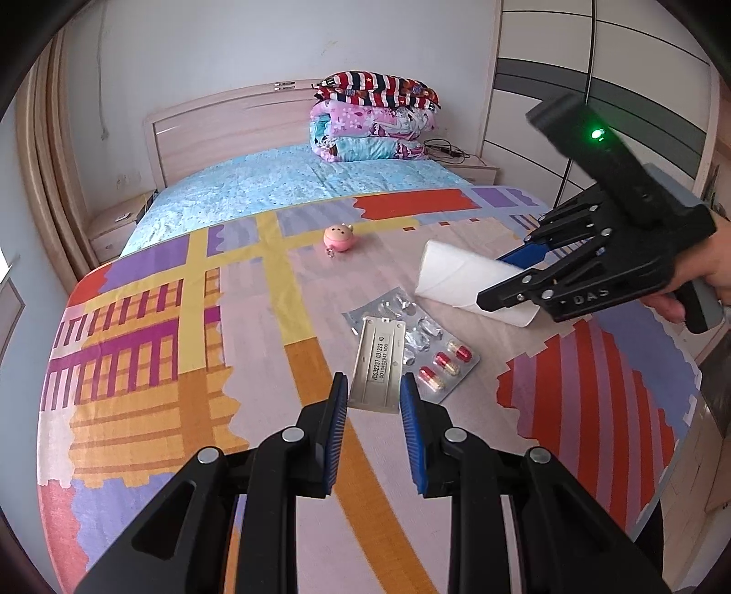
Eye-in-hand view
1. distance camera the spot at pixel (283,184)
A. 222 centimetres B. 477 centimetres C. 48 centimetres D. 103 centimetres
D.
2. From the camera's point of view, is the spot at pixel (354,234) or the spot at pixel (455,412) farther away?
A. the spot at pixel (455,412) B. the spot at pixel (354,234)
B.
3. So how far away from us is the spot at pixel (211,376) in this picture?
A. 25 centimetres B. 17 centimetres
B.
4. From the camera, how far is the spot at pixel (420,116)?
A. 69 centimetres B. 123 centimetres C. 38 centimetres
B.
